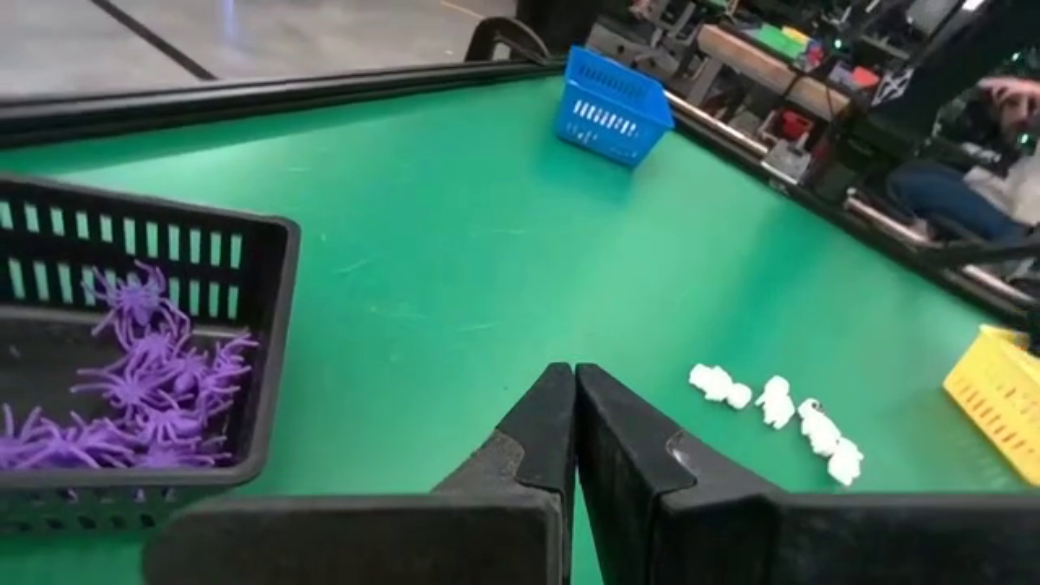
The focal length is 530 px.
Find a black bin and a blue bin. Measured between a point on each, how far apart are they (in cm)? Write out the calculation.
Black bin: at (121, 366), depth ≈ 18.7 cm
Blue bin: at (615, 106), depth ≈ 50.6 cm
Offset across the image ≈ 31.3 cm
Depth offset = 50.6 − 18.7 = 31.9 cm
Distance = √(offset across the image² + depth offset²) = √(31.3² + 31.9²) = 44.7 cm
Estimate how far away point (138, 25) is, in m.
2.07
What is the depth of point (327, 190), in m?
0.33
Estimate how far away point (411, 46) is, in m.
3.26
